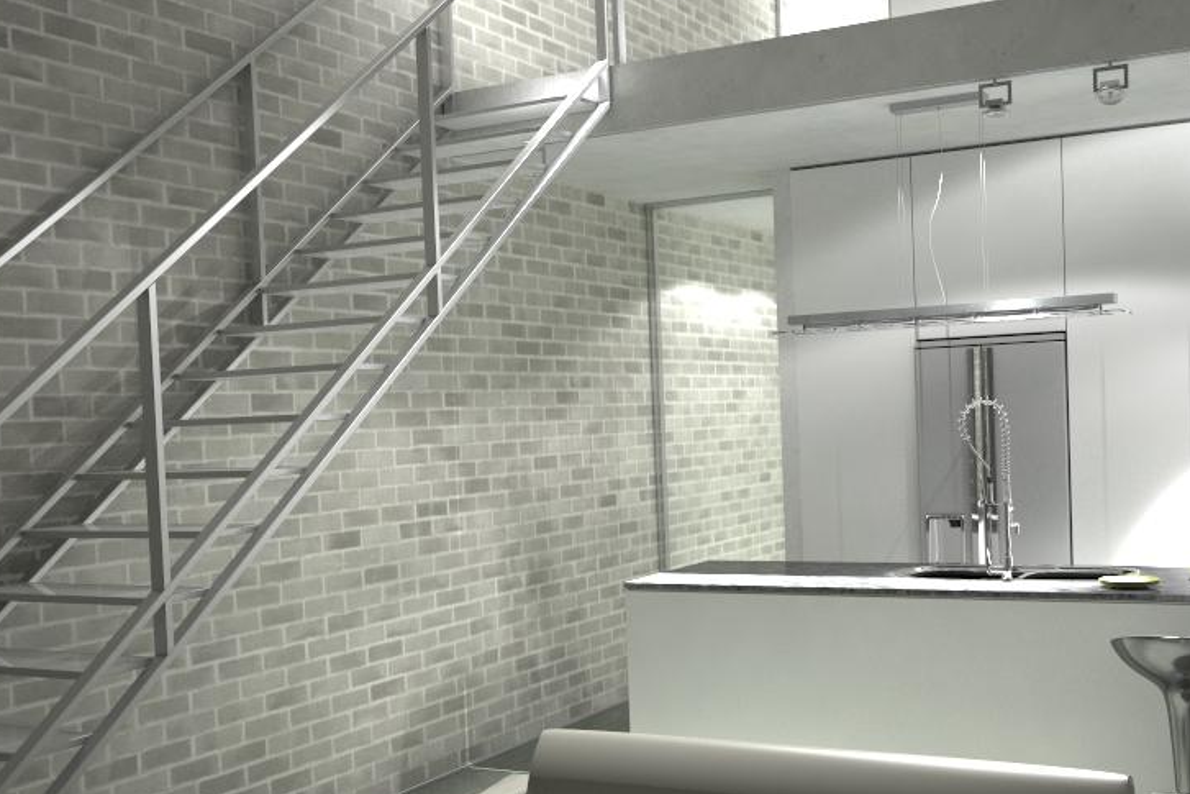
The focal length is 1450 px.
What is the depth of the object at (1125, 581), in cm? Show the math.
Opposite edges: (1099, 580), (1159, 580)
Actual size ≈ 22.5 cm
Size in pixels = 1159 − 1099 = 60 px
Depth = focal length × actual size / size in pixels = 1450 × 22.5 / 60 = 543.8 cm
